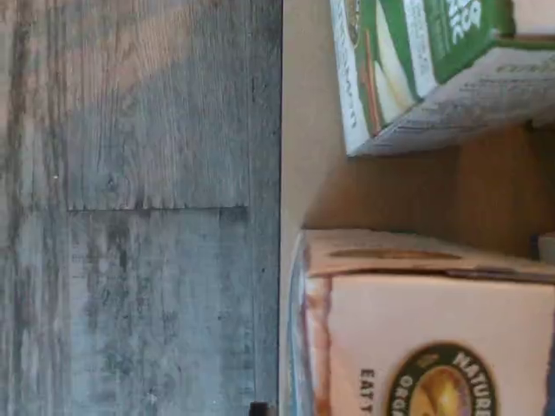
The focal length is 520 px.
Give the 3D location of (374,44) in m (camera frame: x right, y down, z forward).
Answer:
(0.031, -0.060, 0.184)

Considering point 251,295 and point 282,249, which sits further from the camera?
point 251,295

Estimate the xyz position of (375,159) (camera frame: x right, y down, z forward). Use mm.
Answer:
(52, -33, 297)

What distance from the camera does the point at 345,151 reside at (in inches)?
11.74

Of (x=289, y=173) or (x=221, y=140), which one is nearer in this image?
(x=289, y=173)

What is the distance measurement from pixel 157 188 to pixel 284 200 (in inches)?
4.82

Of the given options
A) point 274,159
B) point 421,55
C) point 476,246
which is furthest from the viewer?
point 274,159

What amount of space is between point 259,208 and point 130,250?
99 mm

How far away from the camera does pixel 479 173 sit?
0.298 meters

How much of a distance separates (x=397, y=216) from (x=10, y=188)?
0.278 meters

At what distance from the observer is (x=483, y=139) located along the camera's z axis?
0.298m

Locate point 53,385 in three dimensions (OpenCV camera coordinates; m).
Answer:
(-0.168, 0.122, 0.382)

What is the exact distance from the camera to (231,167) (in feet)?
1.245

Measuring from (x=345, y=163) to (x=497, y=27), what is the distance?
7.92 inches

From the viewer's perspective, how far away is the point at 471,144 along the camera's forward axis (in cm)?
29.8

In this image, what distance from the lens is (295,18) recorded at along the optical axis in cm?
29.9

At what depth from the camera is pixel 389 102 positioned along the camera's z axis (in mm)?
177

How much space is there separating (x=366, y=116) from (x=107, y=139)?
9.09 inches

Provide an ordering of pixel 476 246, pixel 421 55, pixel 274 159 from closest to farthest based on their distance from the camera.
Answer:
pixel 421 55
pixel 476 246
pixel 274 159

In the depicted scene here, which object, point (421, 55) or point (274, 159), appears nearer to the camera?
point (421, 55)

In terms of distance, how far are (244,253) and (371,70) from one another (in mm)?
210

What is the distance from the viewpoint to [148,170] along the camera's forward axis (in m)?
0.381

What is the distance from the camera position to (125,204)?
0.381 metres
